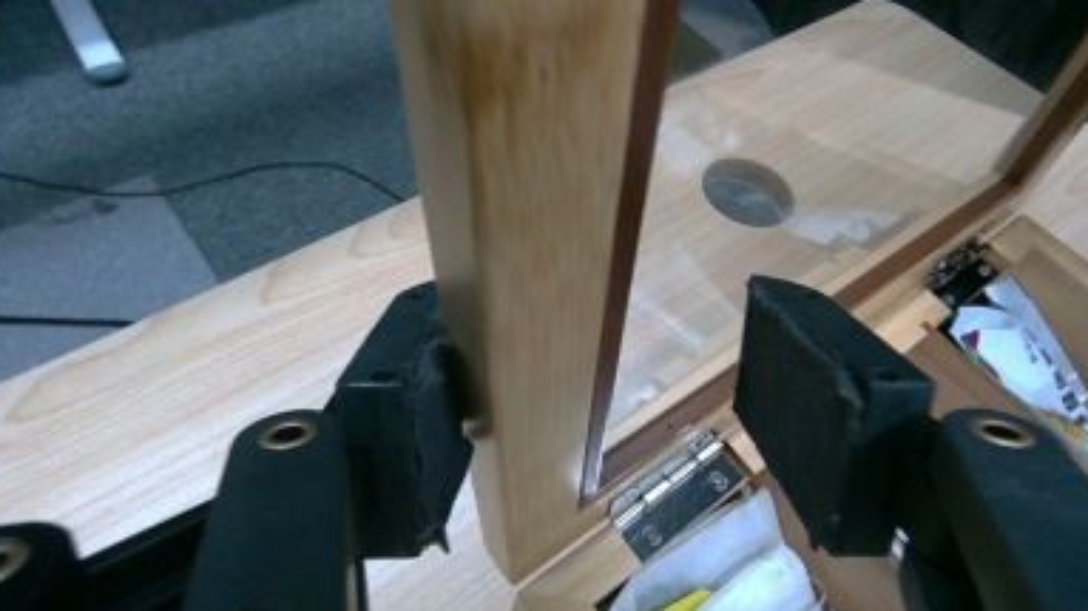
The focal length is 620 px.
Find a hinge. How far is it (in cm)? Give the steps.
Position in the image: (697, 476)
Opposite edges: (658, 469), (696, 519)
Span in the image = √((696 − 658)² + (519 − 469)²) = 63 px
Real span ≈ 1.6 cm
Depth = focal length × real span / span in the image = 620 × 1.6 / 63 = 15.7 cm
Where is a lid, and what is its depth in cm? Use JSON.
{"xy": [529, 120], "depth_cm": 5.9}
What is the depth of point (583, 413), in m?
0.096
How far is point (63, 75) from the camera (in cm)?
121.7
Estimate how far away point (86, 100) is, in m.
1.189
